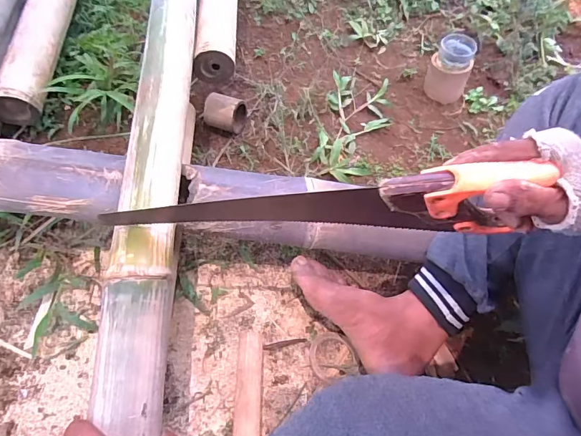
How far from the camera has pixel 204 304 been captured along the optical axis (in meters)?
0.620

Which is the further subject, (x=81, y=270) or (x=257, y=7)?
(x=257, y=7)

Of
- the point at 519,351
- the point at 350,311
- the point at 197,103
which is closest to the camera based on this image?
the point at 350,311

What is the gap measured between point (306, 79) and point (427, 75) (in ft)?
0.824

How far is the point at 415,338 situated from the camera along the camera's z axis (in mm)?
513

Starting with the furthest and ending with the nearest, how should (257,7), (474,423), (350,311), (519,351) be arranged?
(257,7) → (519,351) → (350,311) → (474,423)

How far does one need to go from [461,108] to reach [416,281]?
467mm

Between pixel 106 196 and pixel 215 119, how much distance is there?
11.19 inches

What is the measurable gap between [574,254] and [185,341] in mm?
490

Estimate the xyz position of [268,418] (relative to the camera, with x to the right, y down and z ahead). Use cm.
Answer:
(-2.9, 26.2, 54.6)

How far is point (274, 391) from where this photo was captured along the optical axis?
1.853 feet

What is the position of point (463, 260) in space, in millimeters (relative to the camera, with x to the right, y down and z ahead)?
(208, 52, 501)

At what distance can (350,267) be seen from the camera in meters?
0.660

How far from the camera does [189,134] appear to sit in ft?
2.413

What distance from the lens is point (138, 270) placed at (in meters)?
0.450

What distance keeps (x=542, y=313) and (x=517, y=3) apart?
0.843m

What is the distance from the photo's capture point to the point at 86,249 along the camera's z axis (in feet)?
2.149

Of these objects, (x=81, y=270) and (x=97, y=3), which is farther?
(x=97, y=3)

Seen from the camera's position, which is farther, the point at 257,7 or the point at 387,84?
the point at 257,7

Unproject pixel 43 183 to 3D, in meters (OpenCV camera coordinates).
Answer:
(-0.321, -0.045, 0.542)

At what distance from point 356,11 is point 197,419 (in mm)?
924

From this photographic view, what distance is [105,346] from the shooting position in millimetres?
421

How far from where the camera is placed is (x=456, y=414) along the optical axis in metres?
0.200
